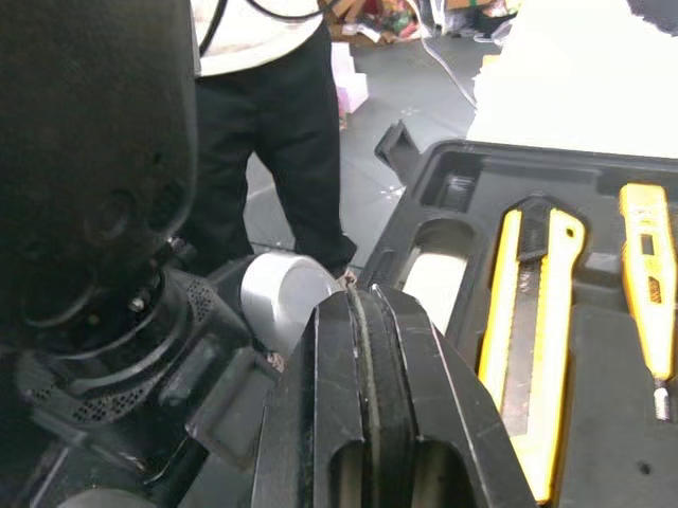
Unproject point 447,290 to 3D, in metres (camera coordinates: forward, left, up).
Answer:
(0.205, -0.055, -0.018)

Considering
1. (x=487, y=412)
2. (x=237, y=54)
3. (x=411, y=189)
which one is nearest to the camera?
(x=487, y=412)

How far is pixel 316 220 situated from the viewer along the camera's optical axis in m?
0.87

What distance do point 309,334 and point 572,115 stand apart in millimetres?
317

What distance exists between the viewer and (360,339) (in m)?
0.07

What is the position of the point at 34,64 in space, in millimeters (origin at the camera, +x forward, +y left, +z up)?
(70, 50, 32)

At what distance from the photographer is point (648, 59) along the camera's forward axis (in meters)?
0.35

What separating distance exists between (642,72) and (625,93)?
0.141ft

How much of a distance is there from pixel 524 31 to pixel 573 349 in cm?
41.9

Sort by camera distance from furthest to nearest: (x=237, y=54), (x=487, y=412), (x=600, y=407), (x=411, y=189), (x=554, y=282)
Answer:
1. (x=237, y=54)
2. (x=411, y=189)
3. (x=554, y=282)
4. (x=600, y=407)
5. (x=487, y=412)

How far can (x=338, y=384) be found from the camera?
6.3cm

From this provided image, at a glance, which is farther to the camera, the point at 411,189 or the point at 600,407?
the point at 411,189

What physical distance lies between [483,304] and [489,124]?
0.20 m

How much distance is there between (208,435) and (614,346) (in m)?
0.14

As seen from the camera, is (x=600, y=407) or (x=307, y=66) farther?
(x=307, y=66)

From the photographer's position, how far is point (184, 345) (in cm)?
13.6

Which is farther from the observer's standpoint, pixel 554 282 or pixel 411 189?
pixel 411 189

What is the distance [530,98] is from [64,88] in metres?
0.35

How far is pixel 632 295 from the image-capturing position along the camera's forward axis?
0.17m

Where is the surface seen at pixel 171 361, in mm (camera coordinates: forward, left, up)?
(132, 52, -34)

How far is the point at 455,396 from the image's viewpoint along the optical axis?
0.06 metres

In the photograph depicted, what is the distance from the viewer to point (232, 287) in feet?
1.15

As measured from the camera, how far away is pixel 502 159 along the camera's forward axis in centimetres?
24.1
